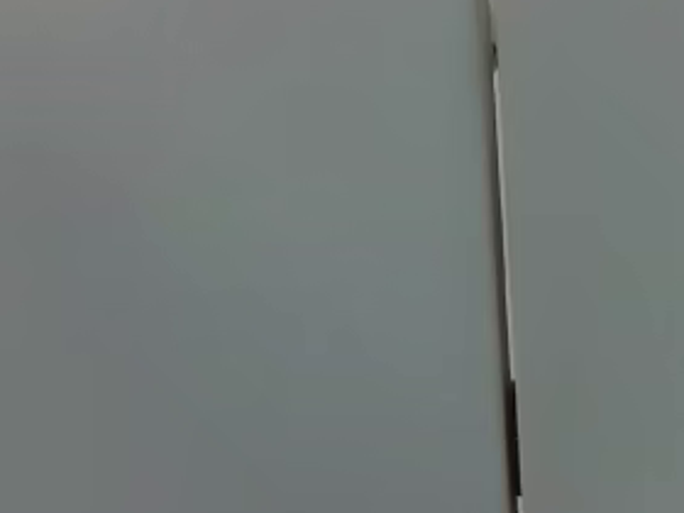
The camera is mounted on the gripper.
[request] Estimate the camera's range to the surface at (484, 433).
a: 533 millimeters
b: 2482 millimeters
c: 247 millimeters
d: 1150 millimeters
[reply] a: 533 millimeters
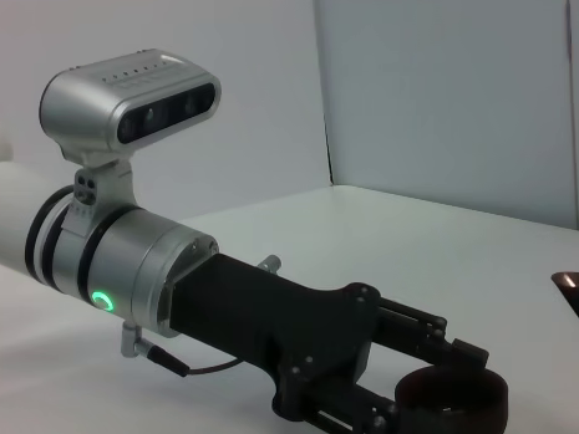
[request] Estimate the camera's range to the surface at (516, 228).
a: 705 millimeters
b: 1377 millimeters
[reply] a: 705 millimeters
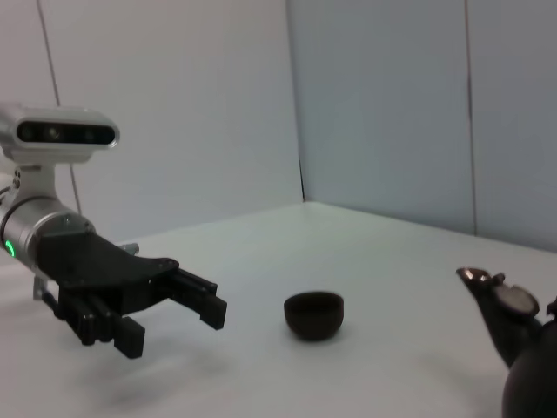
[request] Estimate the camera's range to the surface at (35, 43).
a: 1071 millimeters
b: 746 millimeters
[reply] b: 746 millimeters
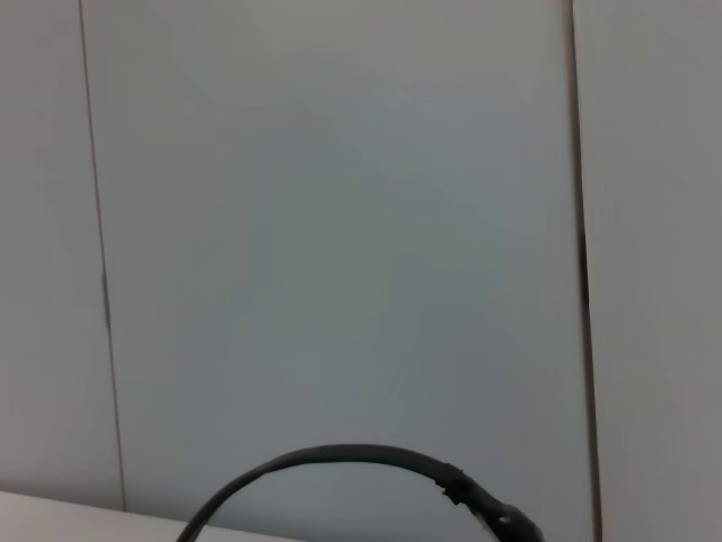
[request] Estimate the camera's range to the surface at (484, 164).
a: 65 millimeters
b: 121 millimeters
c: 225 millimeters
d: 417 millimeters
[reply] d: 417 millimeters
